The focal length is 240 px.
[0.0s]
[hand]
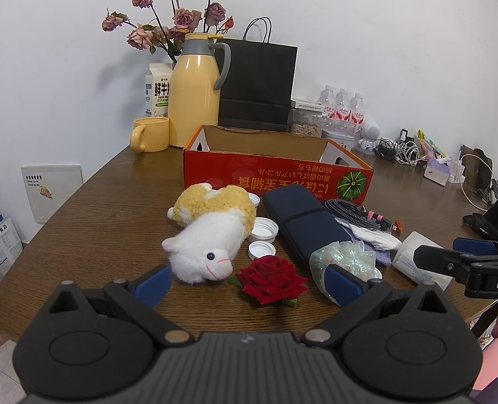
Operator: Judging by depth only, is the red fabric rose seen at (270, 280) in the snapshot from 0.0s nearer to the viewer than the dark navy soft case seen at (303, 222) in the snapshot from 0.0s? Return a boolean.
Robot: True
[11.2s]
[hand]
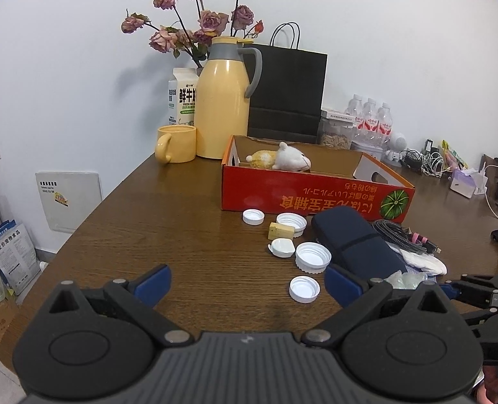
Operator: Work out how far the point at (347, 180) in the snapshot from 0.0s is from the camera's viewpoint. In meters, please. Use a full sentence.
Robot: The camera is separated from the point at (347, 180) in the snapshot from 0.0s by 0.390 metres.
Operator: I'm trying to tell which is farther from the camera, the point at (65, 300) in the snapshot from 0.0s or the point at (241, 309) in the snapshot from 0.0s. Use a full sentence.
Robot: As for the point at (65, 300) in the snapshot from 0.0s and the point at (241, 309) in the snapshot from 0.0s, the farther away is the point at (241, 309) in the snapshot from 0.0s.
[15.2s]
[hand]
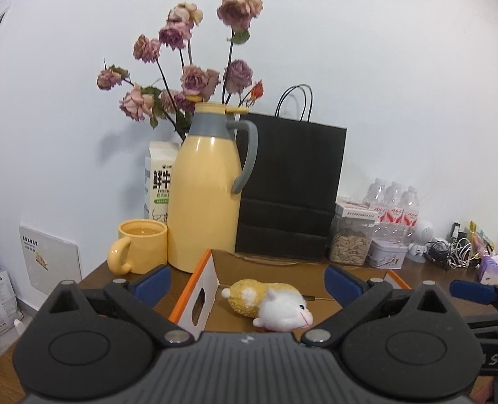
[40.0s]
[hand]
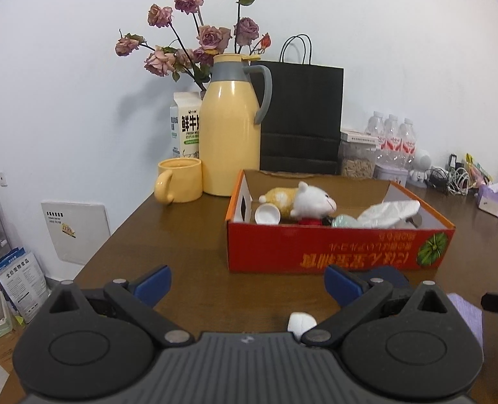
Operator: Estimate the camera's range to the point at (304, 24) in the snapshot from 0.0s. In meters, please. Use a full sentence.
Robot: The point at (304, 24) in the snapshot from 0.0s is at a depth of 0.672 metres.
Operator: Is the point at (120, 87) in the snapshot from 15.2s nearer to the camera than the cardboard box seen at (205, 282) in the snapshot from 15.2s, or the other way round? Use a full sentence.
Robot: Out of the cardboard box seen at (205, 282) in the snapshot from 15.2s and the point at (120, 87) in the snapshot from 15.2s, closest to the camera is the cardboard box seen at (205, 282) in the snapshot from 15.2s.
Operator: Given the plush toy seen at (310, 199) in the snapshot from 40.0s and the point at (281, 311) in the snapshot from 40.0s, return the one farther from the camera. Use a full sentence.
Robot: Between the point at (281, 311) in the snapshot from 40.0s and the plush toy seen at (310, 199) in the snapshot from 40.0s, the one that lies farther from the camera is the plush toy seen at (310, 199) in the snapshot from 40.0s.
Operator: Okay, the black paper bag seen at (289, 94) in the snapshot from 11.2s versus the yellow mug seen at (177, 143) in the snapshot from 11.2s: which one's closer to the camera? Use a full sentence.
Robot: Of the black paper bag seen at (289, 94) in the snapshot from 11.2s and the yellow mug seen at (177, 143) in the snapshot from 11.2s, nearest the camera position is the yellow mug.
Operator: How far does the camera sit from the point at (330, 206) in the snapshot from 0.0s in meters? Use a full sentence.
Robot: The point at (330, 206) in the snapshot from 0.0s sits 0.326 metres from the camera.
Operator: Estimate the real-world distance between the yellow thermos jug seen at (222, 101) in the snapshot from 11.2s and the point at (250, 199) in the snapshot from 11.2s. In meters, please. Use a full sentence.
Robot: The straight-line distance between the yellow thermos jug seen at (222, 101) in the snapshot from 11.2s and the point at (250, 199) in the snapshot from 11.2s is 0.297 metres.
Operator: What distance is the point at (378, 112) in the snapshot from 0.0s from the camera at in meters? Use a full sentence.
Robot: Seen from the camera, the point at (378, 112) in the snapshot from 0.0s lies at a depth of 0.843 metres.
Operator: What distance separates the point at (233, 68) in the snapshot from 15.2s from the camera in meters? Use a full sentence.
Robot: In camera coordinates, the point at (233, 68) in the snapshot from 15.2s has a depth of 0.422 metres.
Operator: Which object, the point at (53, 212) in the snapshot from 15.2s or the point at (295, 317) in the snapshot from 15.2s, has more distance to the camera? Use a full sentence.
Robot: Seen from the camera, of the point at (53, 212) in the snapshot from 15.2s and the point at (295, 317) in the snapshot from 15.2s the further one is the point at (53, 212) in the snapshot from 15.2s.
